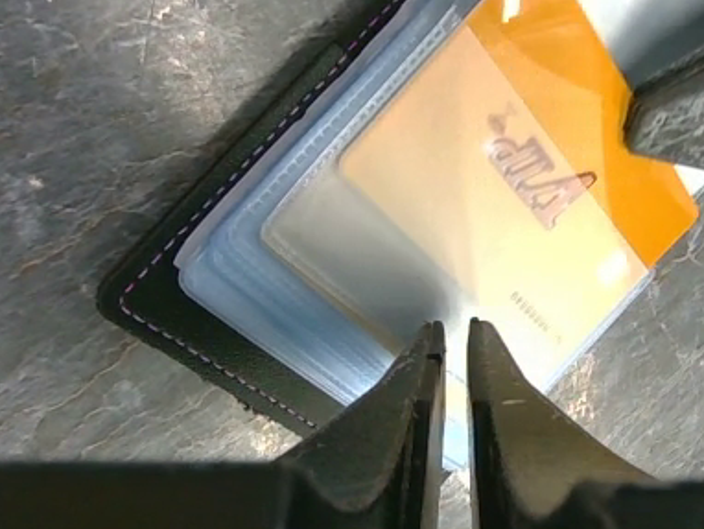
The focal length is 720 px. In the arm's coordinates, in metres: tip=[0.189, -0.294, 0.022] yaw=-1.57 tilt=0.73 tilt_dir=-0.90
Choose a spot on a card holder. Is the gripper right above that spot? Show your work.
Card holder: at (140, 297)
Where the gripper would land: (411, 314)
Error right in the image ≈ -0.055 m
Error up in the image ≈ 0.024 m
Image right, in the arm's axes = (cos(yaw), sin(yaw)) = (cos(-1.57), sin(-1.57)) = (0.001, -1.000)
Image up, in the arm's axes = (-sin(yaw), cos(yaw)) = (1.000, 0.001)
Move = error right × image right + error up × image up = -0.055 × (0.001, -1.000) + 0.024 × (1.000, 0.001) = (0.024, 0.055) m
Goal = tip + move = (0.189, -0.294) + (0.024, 0.055) = (0.213, -0.239) m
Distance to move = √(0.024² + 0.055²) = 0.060 m
Lined up (within 0.02 m)? 0.060 ≥ 0.02, so no
